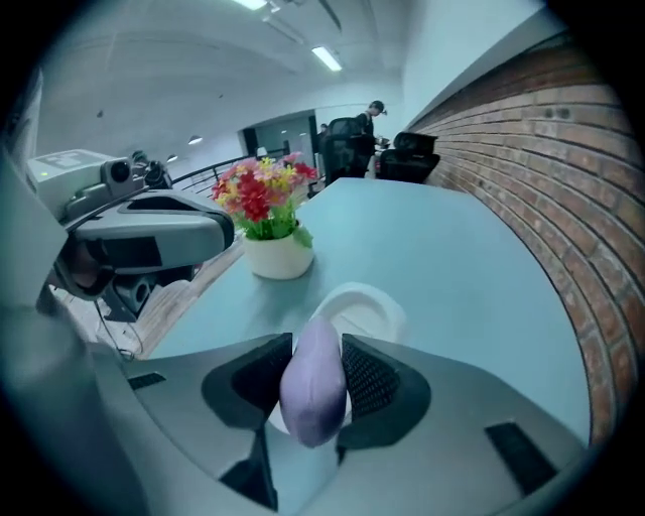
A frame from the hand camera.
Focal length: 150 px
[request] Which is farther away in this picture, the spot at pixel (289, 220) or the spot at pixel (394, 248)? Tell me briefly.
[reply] The spot at pixel (394, 248) is further.
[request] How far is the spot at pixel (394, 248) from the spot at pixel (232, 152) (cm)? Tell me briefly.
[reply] Around 584.6 cm, point to point.
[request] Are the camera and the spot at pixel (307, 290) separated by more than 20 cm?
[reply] Yes
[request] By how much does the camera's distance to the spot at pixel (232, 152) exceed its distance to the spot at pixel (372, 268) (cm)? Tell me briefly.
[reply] Roughly 367.1 cm.
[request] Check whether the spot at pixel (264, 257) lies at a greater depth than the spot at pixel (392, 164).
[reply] No
